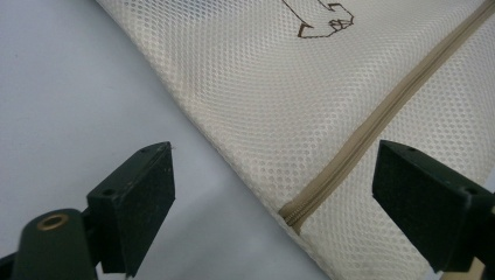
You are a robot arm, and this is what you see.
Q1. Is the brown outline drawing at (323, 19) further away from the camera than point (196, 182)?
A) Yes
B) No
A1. A

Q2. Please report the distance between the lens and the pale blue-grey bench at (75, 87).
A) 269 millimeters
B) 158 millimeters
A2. B

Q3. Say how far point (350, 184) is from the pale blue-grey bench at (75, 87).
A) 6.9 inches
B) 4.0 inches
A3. A

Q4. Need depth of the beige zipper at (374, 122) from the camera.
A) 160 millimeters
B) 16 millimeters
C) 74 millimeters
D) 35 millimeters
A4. A

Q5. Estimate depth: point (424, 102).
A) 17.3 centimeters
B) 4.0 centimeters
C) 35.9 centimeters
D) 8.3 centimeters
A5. A

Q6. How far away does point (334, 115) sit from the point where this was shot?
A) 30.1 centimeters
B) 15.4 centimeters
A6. B

